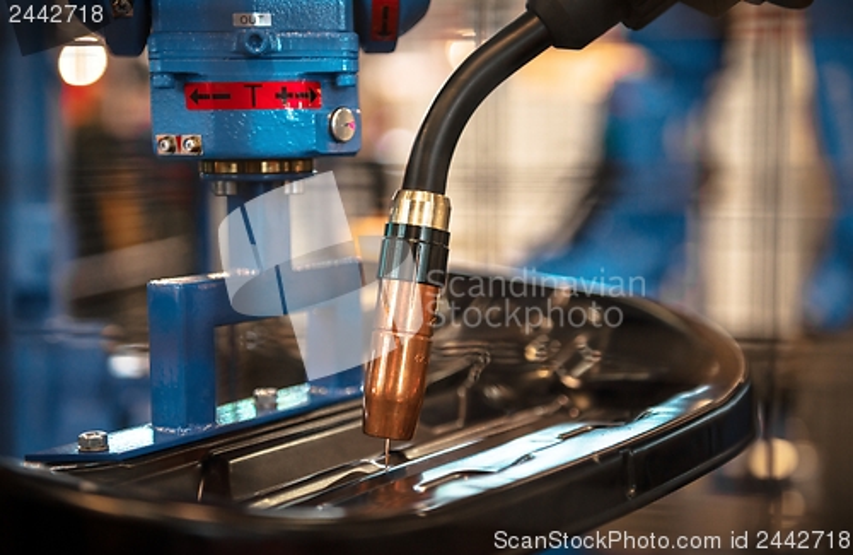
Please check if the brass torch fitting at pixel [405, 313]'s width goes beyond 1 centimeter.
Yes
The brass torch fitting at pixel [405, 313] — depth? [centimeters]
63.0 centimeters
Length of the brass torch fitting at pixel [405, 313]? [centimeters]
10.5 centimeters
